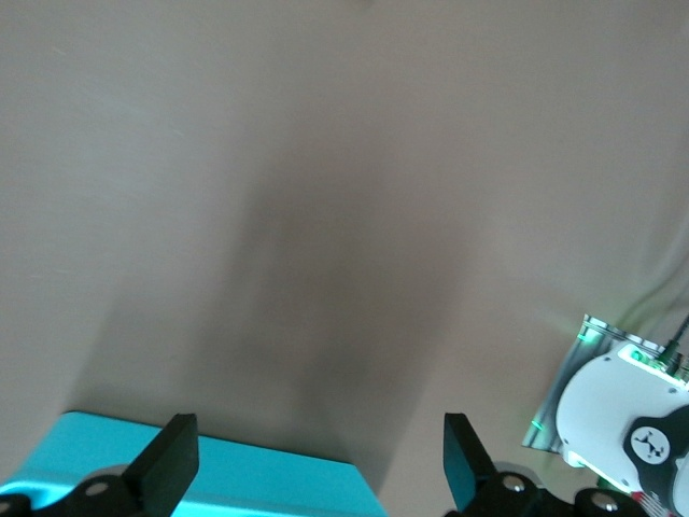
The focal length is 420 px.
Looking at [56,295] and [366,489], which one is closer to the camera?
[56,295]

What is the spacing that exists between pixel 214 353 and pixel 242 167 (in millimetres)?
175

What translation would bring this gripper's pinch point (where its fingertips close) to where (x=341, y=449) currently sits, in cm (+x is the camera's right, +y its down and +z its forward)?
(0.4, 14.6, 29.9)

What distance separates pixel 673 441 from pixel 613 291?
0.622 feet

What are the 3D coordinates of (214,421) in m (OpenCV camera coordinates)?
(-0.131, 0.156, 0.408)

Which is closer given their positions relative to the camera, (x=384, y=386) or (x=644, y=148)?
(x=384, y=386)

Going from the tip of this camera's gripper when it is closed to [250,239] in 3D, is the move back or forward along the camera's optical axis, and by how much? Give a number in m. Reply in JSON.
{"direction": "forward", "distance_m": 0.217}

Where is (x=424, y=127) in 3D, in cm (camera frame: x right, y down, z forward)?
(7.7, -13.5, 41.4)

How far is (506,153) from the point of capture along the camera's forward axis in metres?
0.452

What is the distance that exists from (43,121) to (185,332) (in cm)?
20.1

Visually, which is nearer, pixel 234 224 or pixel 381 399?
pixel 234 224

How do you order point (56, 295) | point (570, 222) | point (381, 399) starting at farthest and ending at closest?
point (570, 222), point (381, 399), point (56, 295)

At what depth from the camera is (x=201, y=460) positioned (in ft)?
1.206

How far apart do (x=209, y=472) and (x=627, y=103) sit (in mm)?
598

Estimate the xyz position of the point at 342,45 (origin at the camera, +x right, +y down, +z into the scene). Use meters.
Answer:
(-0.004, -0.195, 0.372)

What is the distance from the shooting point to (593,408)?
511 mm

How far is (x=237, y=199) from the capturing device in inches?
14.58

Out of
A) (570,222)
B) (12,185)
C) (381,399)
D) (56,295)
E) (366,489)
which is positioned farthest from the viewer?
(570,222)

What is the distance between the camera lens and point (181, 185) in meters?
0.353

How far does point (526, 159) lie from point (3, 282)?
0.507 metres

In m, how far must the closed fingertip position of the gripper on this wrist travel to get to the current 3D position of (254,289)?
0.244

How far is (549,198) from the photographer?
0.484m

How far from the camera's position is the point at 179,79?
13.23 inches

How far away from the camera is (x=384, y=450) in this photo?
1.586 feet

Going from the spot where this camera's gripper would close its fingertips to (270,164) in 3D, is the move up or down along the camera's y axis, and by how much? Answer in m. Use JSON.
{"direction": "up", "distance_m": 0.151}

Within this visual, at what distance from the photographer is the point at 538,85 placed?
1.467 feet

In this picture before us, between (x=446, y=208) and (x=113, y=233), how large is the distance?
0.316m
